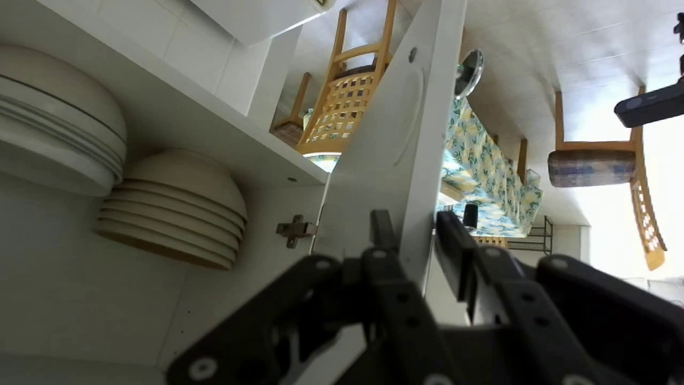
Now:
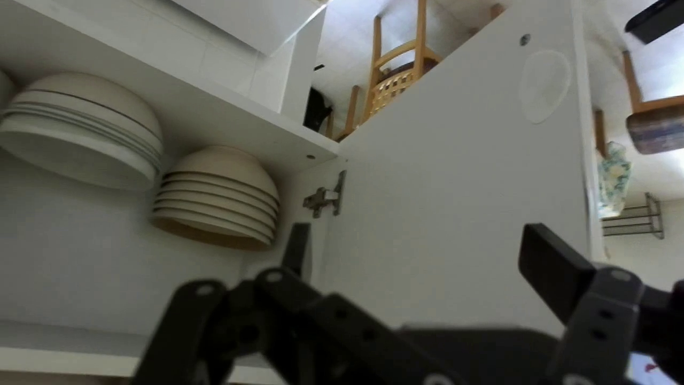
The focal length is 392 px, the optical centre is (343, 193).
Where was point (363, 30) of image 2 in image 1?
[326, 19]
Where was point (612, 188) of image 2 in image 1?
[524, 212]
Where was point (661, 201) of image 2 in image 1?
[554, 224]
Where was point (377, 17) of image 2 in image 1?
[343, 10]
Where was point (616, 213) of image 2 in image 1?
[524, 235]
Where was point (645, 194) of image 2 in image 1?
[544, 217]
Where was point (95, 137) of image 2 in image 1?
[49, 139]
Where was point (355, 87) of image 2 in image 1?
[306, 75]
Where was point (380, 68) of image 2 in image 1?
[340, 64]
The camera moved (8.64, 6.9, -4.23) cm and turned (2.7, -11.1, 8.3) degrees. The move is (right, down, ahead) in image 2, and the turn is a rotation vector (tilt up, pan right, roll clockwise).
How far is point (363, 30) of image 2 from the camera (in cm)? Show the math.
In image 1: (326, 19)
Lens distortion: small
Without the rotation = (326, 19) rotated by (-2.7, 11.1, -8.3) degrees = (378, 39)
Shift in x = 378 - 363 = 15 px
Pixels from centre = 378 - 343 = 35 px
Depth = (focal length · move right - pixels from centre · move ahead) / shift = (392 · 8.64 - 35 · (-4.23)) / 15 = (3386.88 - (-148.05)) / 15 = 3534.93 / 15 = 235.7 cm
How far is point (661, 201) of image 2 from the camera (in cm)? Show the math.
In image 1: (554, 224)
Lens distortion: small
Without the rotation = (554, 224) rotated by (-2.7, 11.1, -8.3) degrees = (670, 207)
Shift in x = 670 - 661 = 9 px, too small to triangulate
Depth by eye ≈ 409.6 cm
